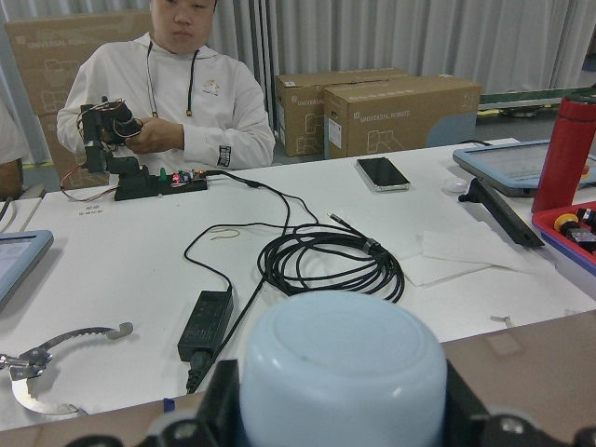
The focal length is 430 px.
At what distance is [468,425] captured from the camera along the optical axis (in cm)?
11.4

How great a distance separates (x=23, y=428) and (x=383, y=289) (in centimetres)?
46.4

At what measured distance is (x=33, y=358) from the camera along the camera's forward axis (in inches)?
20.80

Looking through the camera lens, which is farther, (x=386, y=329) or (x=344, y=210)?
(x=344, y=210)

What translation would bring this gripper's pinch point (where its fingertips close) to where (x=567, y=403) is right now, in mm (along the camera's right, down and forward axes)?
(232, 107, 232)

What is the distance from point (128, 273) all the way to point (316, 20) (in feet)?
9.197

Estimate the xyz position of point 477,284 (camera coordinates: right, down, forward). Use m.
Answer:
(0.268, 0.092, 0.656)

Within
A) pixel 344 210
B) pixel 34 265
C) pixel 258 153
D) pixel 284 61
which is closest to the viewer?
pixel 34 265

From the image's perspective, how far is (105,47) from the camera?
1244mm

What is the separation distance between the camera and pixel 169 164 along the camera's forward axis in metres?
1.163

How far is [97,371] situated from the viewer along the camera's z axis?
53.3cm

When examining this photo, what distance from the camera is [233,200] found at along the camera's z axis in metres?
0.911

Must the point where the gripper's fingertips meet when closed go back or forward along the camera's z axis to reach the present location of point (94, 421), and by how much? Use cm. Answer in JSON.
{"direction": "forward", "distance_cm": 22.8}

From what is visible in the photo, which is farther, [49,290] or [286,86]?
[286,86]

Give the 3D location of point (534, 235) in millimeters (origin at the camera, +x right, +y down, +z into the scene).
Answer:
(386, 19, 714)

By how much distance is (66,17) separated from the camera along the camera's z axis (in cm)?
231.0

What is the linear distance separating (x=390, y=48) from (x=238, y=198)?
9.104 ft

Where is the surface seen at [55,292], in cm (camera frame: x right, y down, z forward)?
(-37.6, 10.7, 66.5)

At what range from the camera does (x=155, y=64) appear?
123.7cm

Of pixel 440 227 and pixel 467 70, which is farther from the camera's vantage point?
pixel 467 70

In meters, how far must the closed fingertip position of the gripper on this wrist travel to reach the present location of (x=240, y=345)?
0.425

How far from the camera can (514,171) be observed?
2.998ft

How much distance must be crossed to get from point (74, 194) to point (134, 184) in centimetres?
14.8

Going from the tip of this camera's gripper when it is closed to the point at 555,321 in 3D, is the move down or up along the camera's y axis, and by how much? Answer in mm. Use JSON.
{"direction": "down", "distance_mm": 51}

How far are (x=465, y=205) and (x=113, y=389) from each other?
69.1 cm

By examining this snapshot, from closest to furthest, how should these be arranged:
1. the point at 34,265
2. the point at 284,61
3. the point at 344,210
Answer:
the point at 34,265 < the point at 344,210 < the point at 284,61

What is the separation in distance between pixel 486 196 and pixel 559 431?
52.8 cm
